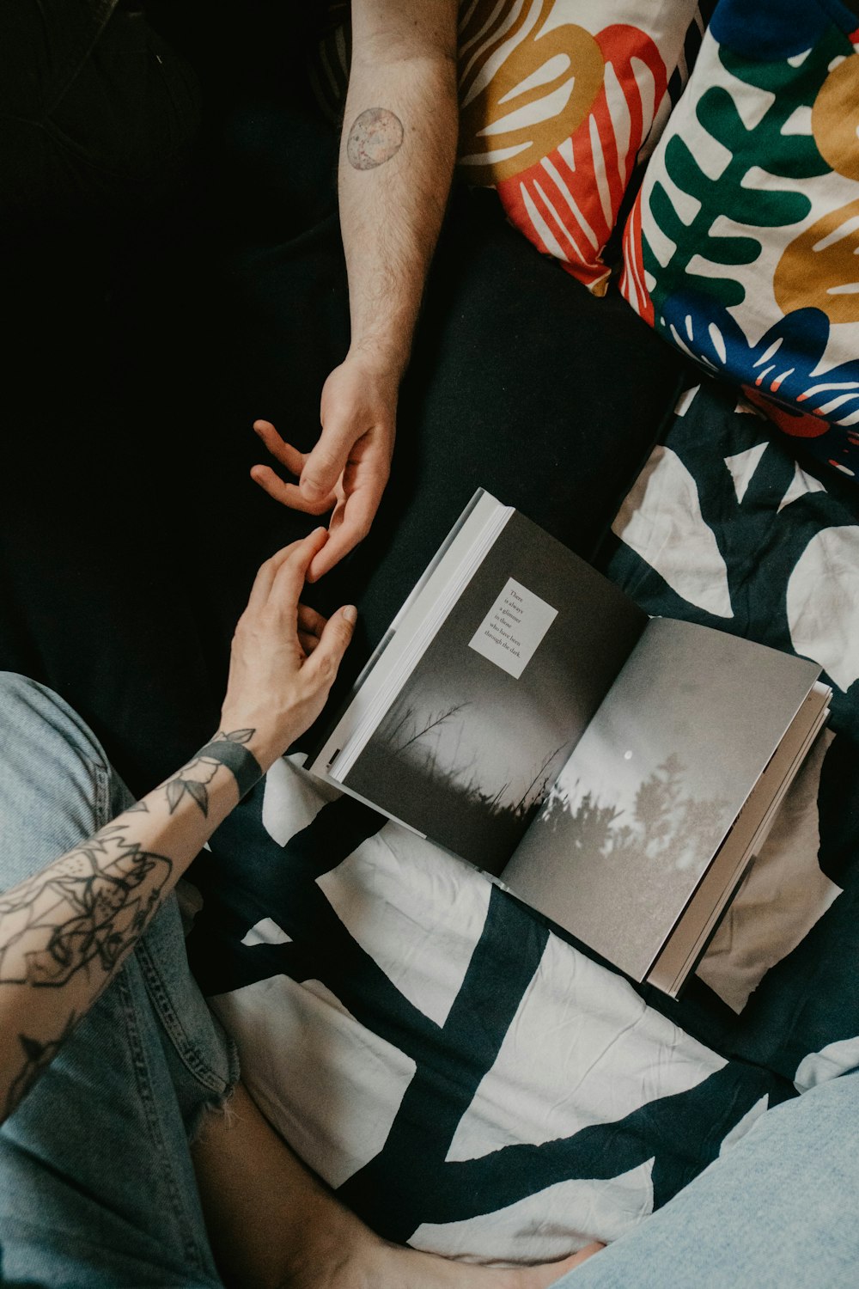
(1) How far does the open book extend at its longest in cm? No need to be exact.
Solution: about 28 cm
